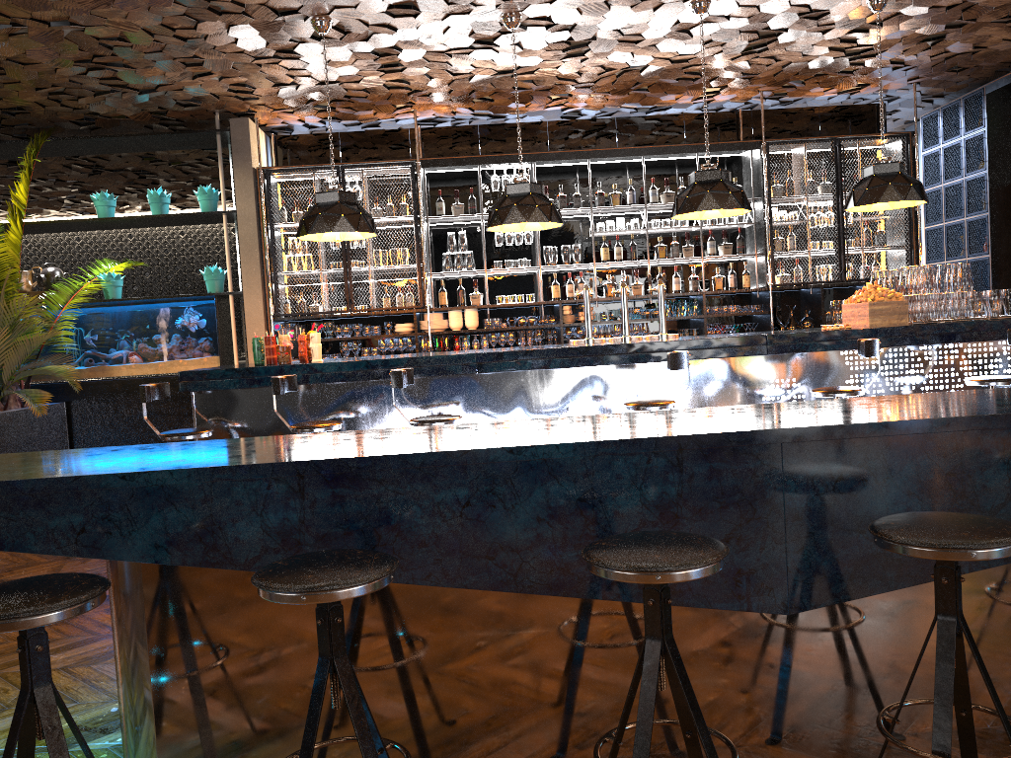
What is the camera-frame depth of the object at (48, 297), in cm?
898.4
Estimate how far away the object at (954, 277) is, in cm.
634.6
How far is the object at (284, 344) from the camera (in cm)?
638.1
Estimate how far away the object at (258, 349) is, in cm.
615.1
